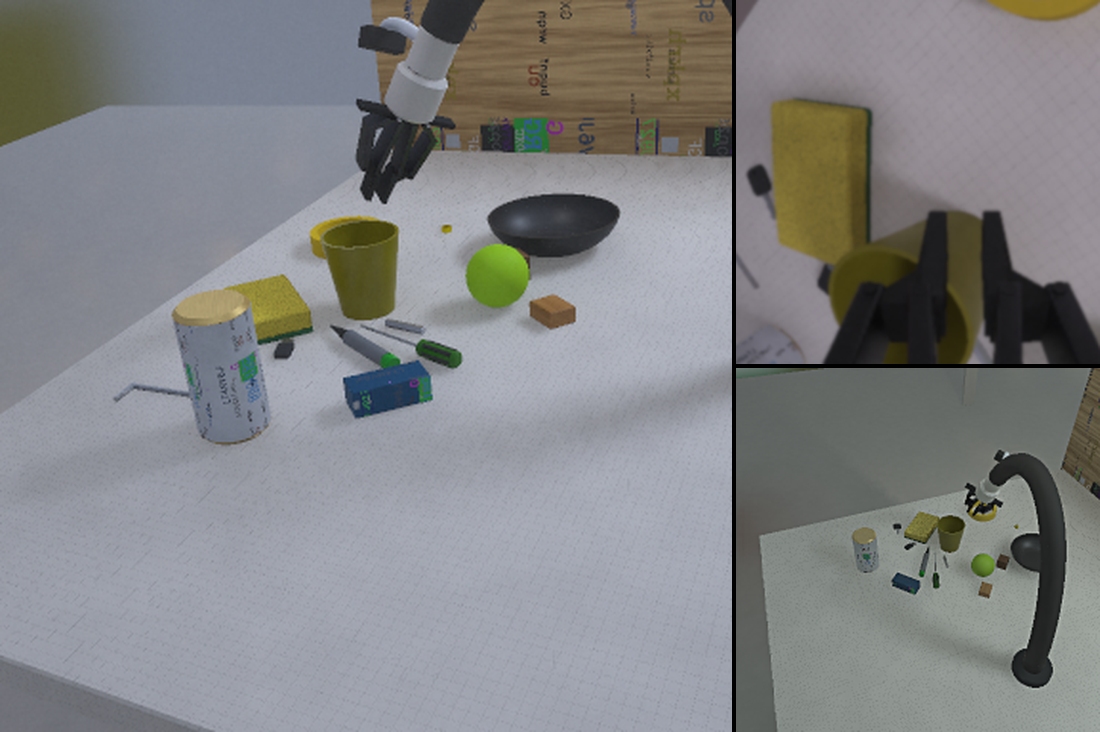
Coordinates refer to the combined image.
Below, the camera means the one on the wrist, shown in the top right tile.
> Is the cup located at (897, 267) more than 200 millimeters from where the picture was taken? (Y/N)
Y
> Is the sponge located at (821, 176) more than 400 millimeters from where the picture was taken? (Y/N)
N
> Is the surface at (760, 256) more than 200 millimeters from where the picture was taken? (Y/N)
Y
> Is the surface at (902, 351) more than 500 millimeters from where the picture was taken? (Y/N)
N
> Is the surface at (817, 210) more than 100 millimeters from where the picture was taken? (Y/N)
Y
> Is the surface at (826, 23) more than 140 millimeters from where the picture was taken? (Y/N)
Y
